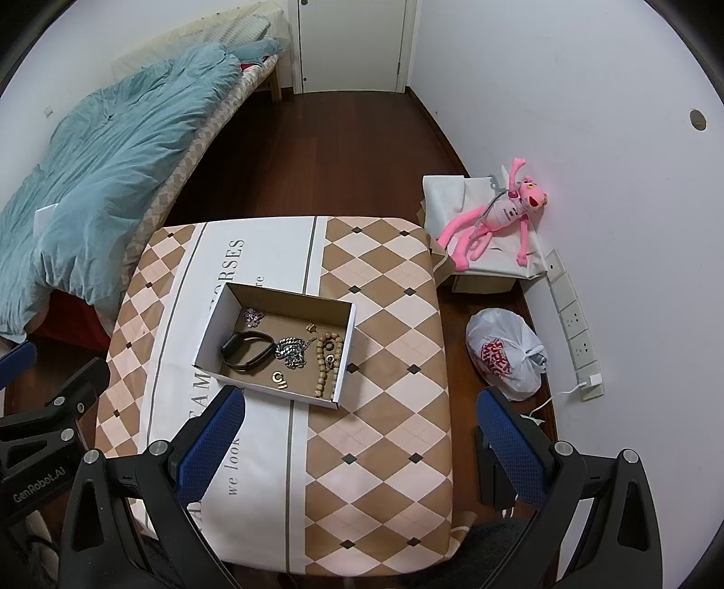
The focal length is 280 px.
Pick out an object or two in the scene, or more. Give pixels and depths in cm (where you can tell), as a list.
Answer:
- white plastic bag (505, 354): 64.6 cm
- wooden bead bracelet (327, 363)
- checked cloth (389, 317): 40.1 cm
- shallow cardboard box (211, 326): 31.6 cm
- silver chain (292, 351)
- blue duvet (100, 150)

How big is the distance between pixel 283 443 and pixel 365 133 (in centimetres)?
167.1

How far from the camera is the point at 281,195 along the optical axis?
1.158 metres

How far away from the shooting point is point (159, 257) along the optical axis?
0.440 m

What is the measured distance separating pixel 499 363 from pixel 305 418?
21.05 inches

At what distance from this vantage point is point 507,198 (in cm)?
73.7

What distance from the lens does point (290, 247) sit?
0.455 meters

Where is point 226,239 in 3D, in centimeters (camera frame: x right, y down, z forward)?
(-24.5, -12.5, 46.0)

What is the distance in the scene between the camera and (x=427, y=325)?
0.397 meters

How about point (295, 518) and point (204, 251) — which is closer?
point (295, 518)

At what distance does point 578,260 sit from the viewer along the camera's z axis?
22.60 inches

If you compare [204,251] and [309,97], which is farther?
[309,97]

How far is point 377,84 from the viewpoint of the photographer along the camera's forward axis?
1.778m

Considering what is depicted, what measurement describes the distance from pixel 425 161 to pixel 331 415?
141.5 centimetres

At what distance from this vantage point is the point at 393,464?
309 mm

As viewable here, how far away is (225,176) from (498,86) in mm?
1351

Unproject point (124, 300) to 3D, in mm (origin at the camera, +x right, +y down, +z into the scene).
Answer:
(-449, -15, 394)

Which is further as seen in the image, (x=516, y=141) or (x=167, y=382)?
(x=516, y=141)
